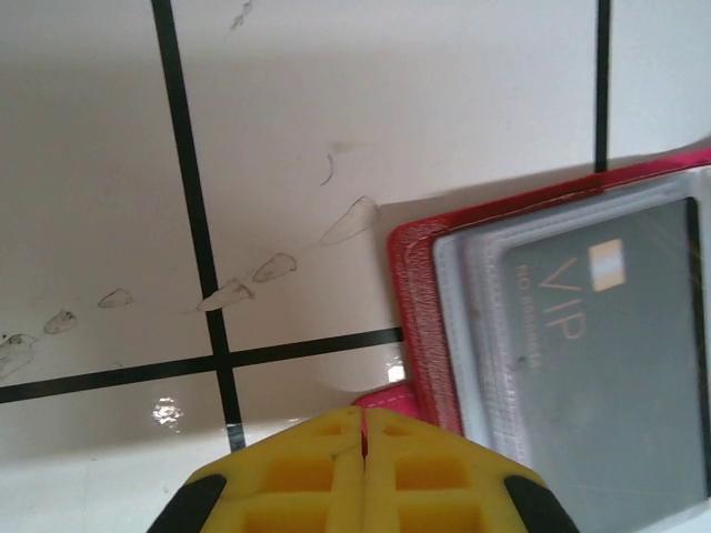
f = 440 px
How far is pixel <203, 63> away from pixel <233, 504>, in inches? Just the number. 3.3
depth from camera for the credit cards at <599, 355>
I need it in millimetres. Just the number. 116
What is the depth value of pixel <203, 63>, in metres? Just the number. 0.092
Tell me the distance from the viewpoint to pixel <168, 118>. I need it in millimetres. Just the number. 93
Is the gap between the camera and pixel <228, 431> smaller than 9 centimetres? no
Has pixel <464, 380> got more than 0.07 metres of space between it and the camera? yes
